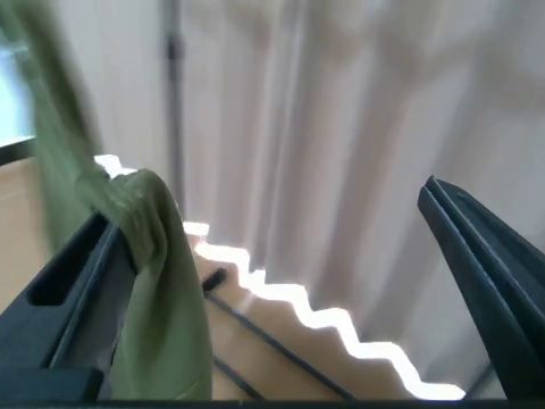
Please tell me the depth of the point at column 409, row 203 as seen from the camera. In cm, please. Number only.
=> 86.9
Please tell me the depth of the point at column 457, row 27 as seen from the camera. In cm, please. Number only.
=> 66.2
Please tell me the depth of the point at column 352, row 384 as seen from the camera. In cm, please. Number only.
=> 97.0
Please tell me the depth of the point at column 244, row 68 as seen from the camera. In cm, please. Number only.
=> 92.2
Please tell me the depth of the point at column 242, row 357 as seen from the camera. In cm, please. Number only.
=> 100.7
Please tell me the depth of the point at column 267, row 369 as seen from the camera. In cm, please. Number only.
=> 98.8
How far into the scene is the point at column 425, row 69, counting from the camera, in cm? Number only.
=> 71.3
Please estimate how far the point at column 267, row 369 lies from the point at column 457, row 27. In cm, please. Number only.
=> 89.1
